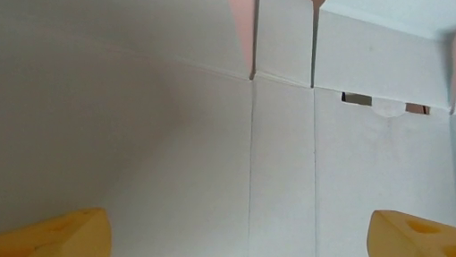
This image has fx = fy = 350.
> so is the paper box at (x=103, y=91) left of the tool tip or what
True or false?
True.
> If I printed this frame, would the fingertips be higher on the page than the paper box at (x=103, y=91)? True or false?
False.
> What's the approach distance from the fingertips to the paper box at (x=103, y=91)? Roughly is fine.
3 centimetres.
